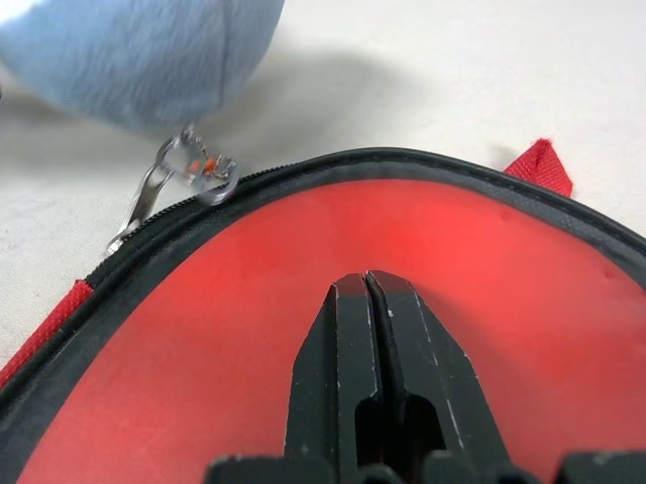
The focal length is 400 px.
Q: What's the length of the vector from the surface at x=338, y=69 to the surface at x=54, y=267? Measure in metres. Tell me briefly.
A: Straight-line distance, the surface at x=338, y=69 to the surface at x=54, y=267: 0.146 m.
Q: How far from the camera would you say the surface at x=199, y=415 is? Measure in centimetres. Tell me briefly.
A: The distance between the lens and the surface at x=199, y=415 is 9.0 cm.
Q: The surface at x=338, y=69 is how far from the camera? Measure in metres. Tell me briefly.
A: The surface at x=338, y=69 sits 0.188 m from the camera.
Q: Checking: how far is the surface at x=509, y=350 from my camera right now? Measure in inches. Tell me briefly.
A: The range from the camera to the surface at x=509, y=350 is 3.9 in.
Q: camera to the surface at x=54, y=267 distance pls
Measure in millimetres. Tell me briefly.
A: The surface at x=54, y=267 appears at a camera distance of 137 mm.
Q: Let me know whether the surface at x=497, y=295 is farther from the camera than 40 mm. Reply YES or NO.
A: YES
